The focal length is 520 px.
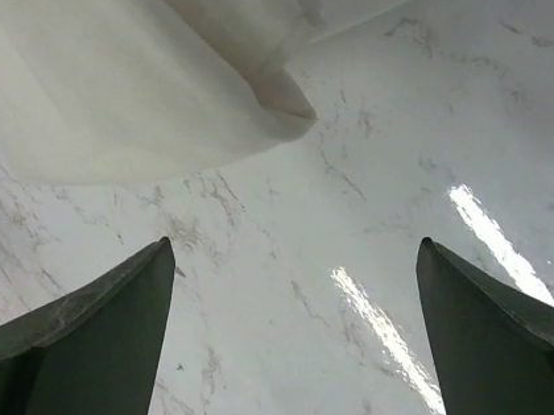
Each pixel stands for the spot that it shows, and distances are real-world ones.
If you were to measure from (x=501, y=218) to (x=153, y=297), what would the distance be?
0.413 feet

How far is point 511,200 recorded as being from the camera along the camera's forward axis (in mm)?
180

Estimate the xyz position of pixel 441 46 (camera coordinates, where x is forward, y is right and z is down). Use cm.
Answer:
(17.6, 5.8, -5.7)

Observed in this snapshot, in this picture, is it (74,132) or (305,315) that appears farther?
(305,315)

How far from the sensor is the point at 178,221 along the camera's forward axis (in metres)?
0.304

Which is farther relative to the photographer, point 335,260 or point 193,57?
point 335,260

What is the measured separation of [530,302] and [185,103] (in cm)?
10.1

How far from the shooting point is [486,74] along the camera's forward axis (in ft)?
0.558

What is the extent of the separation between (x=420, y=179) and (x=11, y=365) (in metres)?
0.161

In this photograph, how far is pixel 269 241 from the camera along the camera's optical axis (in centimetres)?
26.4

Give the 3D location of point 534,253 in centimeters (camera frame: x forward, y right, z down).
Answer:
(18.2, 9.3, 1.7)

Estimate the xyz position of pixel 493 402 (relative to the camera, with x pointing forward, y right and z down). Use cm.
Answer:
(9.3, 3.9, 3.5)

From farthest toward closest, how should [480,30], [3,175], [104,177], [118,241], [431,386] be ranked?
[3,175] → [118,241] → [431,386] → [104,177] → [480,30]

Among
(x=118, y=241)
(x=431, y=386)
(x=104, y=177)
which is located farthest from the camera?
(x=118, y=241)

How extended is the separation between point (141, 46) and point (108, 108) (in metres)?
0.032

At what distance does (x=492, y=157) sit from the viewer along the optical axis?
0.587ft

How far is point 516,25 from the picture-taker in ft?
0.522

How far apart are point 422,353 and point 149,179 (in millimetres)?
140

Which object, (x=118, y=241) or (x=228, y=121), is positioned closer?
(x=228, y=121)

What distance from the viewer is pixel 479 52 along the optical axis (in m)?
0.169

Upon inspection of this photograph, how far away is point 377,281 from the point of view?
0.230m

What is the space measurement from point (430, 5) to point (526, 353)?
5.26 inches

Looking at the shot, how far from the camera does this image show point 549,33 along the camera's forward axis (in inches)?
6.06
